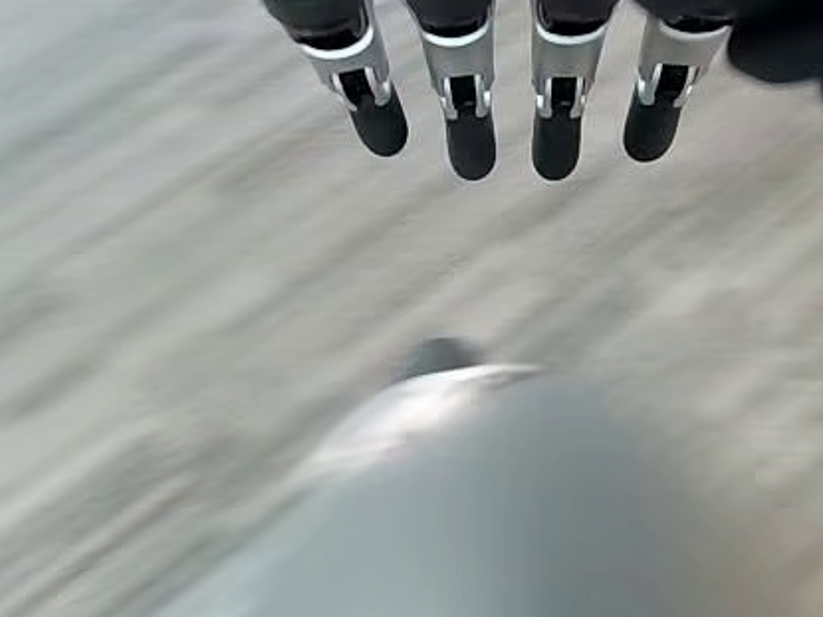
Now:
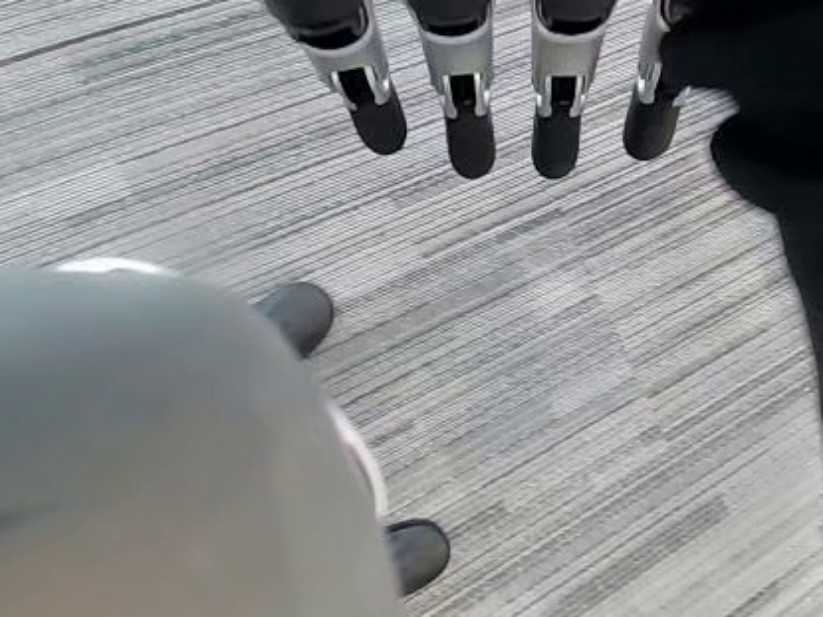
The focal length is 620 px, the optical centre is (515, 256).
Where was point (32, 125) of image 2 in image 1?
[182, 250]
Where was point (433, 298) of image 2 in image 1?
[568, 326]
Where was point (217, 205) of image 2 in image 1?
[352, 283]
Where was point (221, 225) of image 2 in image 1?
[360, 301]
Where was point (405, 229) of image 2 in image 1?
[526, 265]
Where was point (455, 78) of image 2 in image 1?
on the gripper
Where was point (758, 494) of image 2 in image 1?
out of view
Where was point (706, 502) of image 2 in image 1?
out of view
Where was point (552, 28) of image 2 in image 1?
on the gripper
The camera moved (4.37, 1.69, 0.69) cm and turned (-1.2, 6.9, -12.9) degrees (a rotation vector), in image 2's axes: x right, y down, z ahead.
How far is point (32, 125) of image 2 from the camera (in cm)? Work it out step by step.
Match in image 1: (182, 250)
Lens distortion: small
Without the rotation = (182, 250) rotated by (1.2, -6.9, 12.9) degrees = (91, 147)
Disparity in x = 91 - 32 = 59 px
Pixels from centre = 91 - 515 = -424 px
Depth = (focal length · move right - pixels from centre · move ahead) / disparity = (620 · 4.37 - (-424) · 0.69) / 59 = (2709.4 - (-292.56)) / 59 = 3001.96 / 59 = 50.9 cm
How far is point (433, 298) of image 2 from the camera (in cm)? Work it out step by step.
Match in image 1: (568, 326)
Lens distortion: small
Without the rotation = (568, 326) rotated by (1.2, -6.9, 12.9) degrees = (478, 315)
Disparity in x = 478 - 433 = 45 px
Pixels from centre = 478 - 515 = -37 px
Depth = (focal length · move right - pixels from centre · move ahead) / disparity = (620 · 4.37 - (-37) · 0.69) / 45 = (2709.4 - (-25.53)) / 45 = 2734.93 / 45 = 60.8 cm
